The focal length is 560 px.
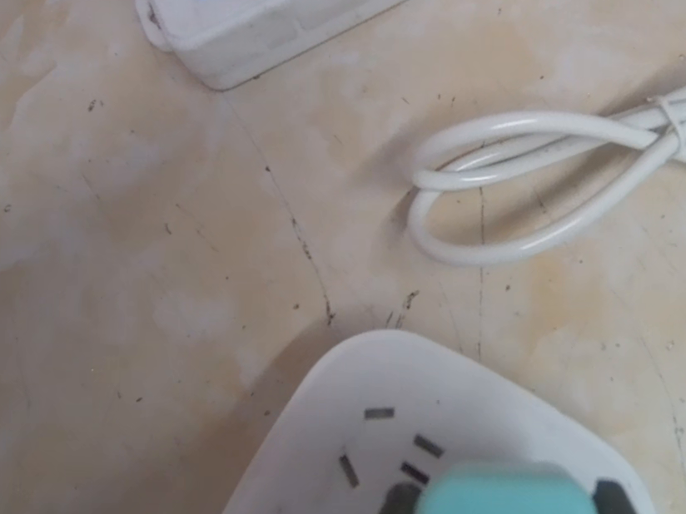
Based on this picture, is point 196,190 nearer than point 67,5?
Yes

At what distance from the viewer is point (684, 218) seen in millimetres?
159

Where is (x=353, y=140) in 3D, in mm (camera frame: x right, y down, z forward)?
(5, -38, 199)

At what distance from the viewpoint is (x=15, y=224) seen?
22.5cm

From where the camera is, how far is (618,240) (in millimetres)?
164

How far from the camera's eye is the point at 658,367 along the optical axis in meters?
0.153

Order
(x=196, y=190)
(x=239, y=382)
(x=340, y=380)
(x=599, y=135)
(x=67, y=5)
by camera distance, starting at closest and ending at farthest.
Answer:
(x=599, y=135) < (x=340, y=380) < (x=239, y=382) < (x=196, y=190) < (x=67, y=5)

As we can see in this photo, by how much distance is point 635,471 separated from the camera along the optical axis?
146 millimetres

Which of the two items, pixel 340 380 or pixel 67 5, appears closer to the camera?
pixel 340 380

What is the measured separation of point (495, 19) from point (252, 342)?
0.133m

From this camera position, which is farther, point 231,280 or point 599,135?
point 231,280

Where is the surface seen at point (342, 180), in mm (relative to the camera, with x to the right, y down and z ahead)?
(2, -25, 196)

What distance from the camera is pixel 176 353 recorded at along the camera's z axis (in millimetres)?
198

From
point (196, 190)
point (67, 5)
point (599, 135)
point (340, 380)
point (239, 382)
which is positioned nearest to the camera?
point (599, 135)

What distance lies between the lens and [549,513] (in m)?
0.074

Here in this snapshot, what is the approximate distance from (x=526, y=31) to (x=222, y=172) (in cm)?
11.7

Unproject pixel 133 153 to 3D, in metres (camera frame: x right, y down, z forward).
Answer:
(-0.068, -0.035, 0.221)

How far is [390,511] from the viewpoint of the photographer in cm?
9.0

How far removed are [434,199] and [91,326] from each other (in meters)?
0.114

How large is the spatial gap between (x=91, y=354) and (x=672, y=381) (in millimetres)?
178

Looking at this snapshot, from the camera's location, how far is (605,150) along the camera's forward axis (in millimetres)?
172

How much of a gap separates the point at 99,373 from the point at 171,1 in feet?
0.361
